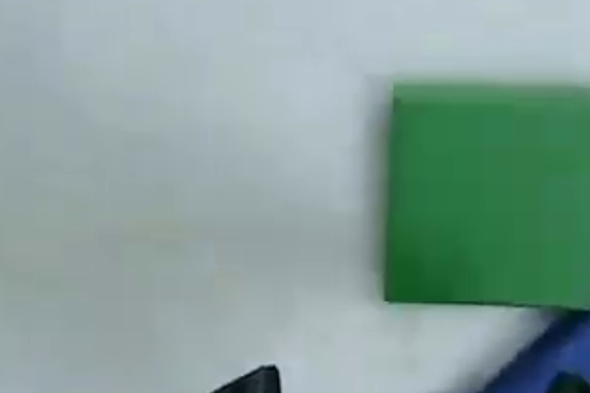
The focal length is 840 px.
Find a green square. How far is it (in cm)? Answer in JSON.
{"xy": [504, 173], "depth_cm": 13.1}
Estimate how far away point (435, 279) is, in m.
0.140
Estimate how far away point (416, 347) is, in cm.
15.4
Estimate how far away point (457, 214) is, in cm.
13.5
